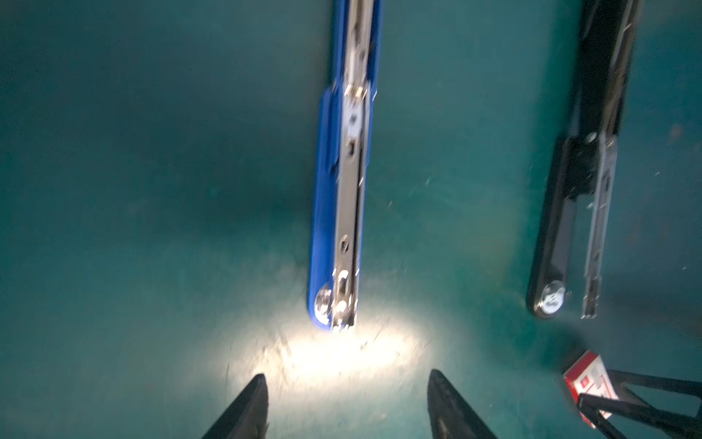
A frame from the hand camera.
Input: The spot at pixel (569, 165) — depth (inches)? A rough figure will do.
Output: 8 in from the camera.
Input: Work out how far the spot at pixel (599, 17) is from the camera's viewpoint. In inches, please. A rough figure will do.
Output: I'd estimate 8 in.
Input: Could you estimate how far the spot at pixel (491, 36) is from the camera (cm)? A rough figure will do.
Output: Its depth is about 19 cm.
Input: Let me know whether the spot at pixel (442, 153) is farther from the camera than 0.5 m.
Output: no
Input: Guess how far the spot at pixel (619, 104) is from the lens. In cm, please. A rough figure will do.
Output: I'd say 19 cm.
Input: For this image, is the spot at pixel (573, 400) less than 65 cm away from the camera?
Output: yes
